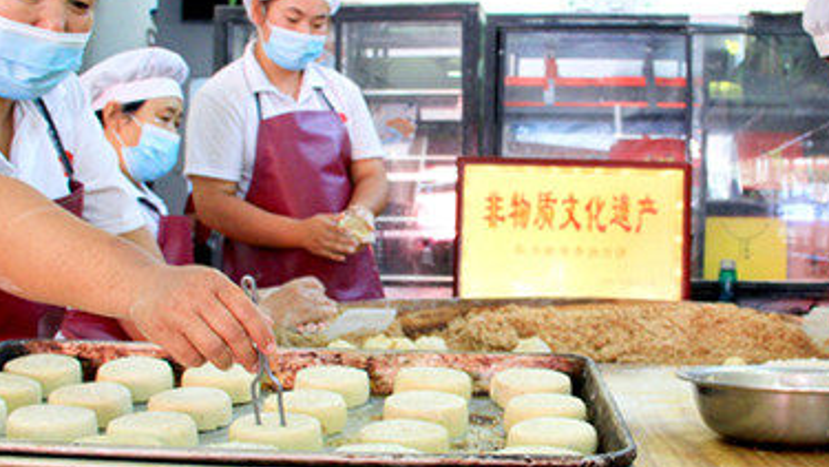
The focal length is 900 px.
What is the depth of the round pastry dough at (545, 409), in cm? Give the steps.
Edge pixels: (502, 414), (584, 403)
Real span ~ 12.8 cm
Span in pixels = sqrt((584 - 502)**2 + (414 - 403)**2) = 83 px
Distance = focal length * real span / span in pixels = 900 * 12.8 / 83 = 138.8 cm
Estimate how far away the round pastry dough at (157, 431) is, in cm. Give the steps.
Edge pixels: (105, 429), (198, 432)
Real span ~ 13.5 cm
Span in pixels = sqrt((198 - 105)**2 + (432 - 429)**2) = 93 px
Distance = focal length * real span / span in pixels = 900 * 13.5 / 93 = 130.6 cm
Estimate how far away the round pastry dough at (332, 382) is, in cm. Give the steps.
Edge pixels: (295, 376), (370, 392)
Real span ~ 13.3 cm
Span in pixels = sqrt((370 - 295)**2 + (392 - 376)**2) = 77 px
Distance = focal length * real span / span in pixels = 900 * 13.3 / 77 = 155.5 cm
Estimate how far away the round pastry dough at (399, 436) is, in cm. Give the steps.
Edge pixels: (358, 430), (450, 445)
Real span ~ 13.3 cm
Span in pixels = sqrt((450 - 358)**2 + (445 - 430)**2) = 93 px
Distance = focal length * real span / span in pixels = 900 * 13.3 / 93 = 128.7 cm
